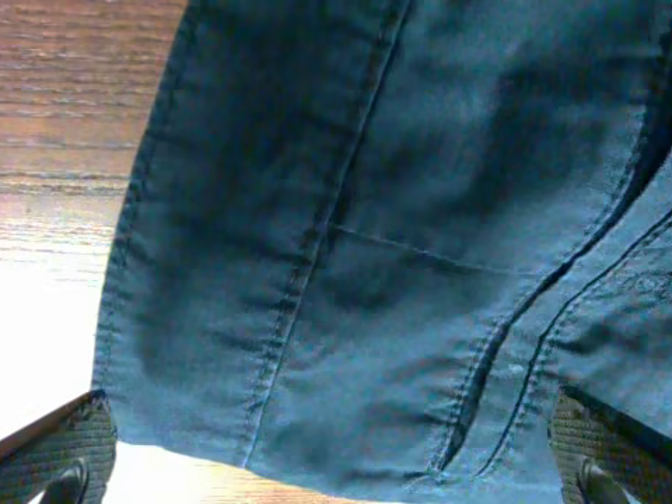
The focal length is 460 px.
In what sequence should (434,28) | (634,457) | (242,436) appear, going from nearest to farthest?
(634,457) → (434,28) → (242,436)

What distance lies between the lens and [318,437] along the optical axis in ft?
0.498

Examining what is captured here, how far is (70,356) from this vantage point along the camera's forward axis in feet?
0.453

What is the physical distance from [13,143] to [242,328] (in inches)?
2.98

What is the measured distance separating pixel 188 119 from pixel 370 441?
4.56 inches

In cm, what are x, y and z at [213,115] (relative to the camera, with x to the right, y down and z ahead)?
(-3.0, -3.4, 11.2)

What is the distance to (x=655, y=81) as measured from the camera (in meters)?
0.112

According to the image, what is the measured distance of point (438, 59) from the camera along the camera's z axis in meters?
0.108

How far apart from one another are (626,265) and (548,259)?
0.025 metres

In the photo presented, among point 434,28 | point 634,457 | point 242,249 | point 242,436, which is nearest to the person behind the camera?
point 634,457

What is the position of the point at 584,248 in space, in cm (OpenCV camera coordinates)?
(7.0, -0.1, 12.7)

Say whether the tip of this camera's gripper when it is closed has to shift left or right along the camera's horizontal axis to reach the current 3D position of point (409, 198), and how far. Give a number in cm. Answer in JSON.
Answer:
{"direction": "right", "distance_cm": 2.0}

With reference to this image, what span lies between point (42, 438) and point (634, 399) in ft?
0.553

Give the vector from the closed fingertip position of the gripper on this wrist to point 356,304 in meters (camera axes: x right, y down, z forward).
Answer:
(0.007, -0.018, 0.038)

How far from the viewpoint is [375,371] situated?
0.143m

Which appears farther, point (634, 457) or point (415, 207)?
point (415, 207)

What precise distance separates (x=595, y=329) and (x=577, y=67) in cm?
7.9

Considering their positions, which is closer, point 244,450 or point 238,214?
point 238,214

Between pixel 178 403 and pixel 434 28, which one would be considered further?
pixel 178 403

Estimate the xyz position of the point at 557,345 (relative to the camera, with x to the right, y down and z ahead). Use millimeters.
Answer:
(70, 29, 142)

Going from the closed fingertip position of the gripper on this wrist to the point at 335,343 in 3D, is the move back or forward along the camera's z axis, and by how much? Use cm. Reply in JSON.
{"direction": "forward", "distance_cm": 4.2}

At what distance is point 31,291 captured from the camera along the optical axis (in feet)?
0.422

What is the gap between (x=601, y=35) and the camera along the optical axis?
108 millimetres

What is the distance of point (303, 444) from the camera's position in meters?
0.153

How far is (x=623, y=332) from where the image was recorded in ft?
0.465

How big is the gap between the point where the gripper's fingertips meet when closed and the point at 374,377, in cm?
5.0

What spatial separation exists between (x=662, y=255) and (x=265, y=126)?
11.8 centimetres
